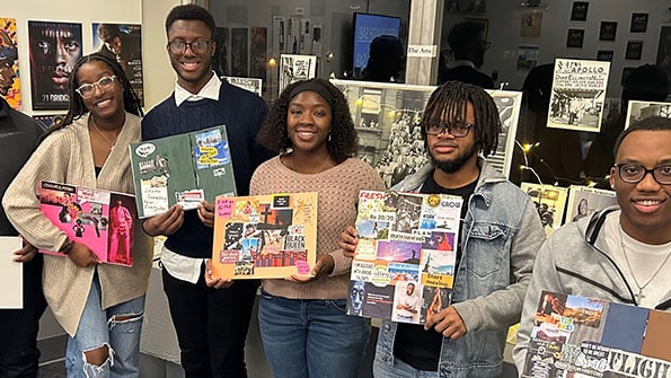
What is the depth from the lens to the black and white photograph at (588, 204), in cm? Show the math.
Opposite edges: (567, 204), (617, 204)
Physical size across the view ≈ 18.5 cm
Size in pixels = 617 - 567 = 50 px
Focal length ≈ 640 px
Distance from the camera = focal length × physical size / size in pixels = 640 × 18.5 / 50 = 236.8 cm
